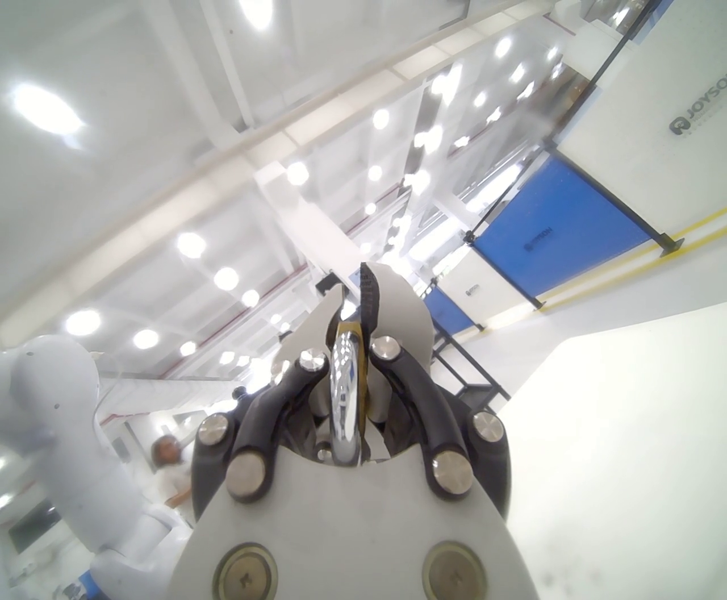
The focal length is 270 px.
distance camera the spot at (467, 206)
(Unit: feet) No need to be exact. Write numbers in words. Seventeen feet
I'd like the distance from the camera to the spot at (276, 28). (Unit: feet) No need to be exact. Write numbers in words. Seven feet
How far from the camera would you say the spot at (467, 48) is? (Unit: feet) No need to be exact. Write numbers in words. Nine feet
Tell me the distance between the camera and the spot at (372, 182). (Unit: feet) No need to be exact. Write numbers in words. Fourteen feet
